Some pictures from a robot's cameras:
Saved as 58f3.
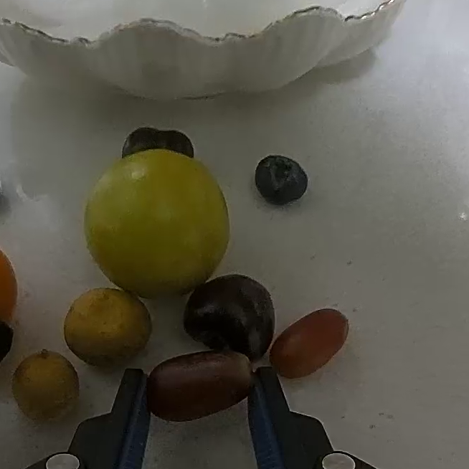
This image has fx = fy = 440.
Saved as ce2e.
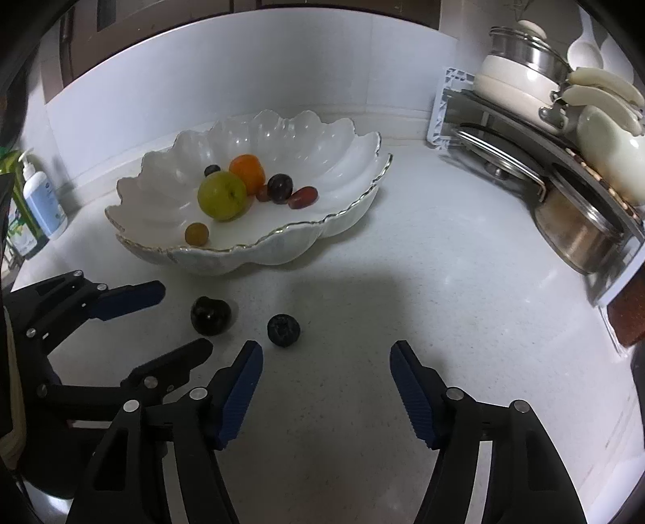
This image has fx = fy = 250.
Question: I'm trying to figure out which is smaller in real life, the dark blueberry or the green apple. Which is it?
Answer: dark blueberry

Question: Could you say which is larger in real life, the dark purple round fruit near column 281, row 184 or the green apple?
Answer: green apple

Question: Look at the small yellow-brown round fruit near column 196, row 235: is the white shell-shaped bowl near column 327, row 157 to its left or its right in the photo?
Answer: right

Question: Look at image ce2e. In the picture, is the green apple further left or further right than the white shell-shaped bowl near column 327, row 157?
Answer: left

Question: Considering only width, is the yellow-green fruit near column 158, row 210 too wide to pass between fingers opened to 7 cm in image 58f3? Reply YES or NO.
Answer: NO

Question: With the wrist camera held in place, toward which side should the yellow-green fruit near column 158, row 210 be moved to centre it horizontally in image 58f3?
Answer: right

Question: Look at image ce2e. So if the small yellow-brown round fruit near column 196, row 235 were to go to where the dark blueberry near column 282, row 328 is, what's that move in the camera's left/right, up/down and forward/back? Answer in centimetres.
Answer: right 8.7, down 7.0 and back 3.9

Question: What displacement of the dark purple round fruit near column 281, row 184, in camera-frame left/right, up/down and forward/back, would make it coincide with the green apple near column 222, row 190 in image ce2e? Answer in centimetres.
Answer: left 4.9, down 1.1 and back 2.6

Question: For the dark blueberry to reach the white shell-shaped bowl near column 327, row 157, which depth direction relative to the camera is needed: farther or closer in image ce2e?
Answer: farther

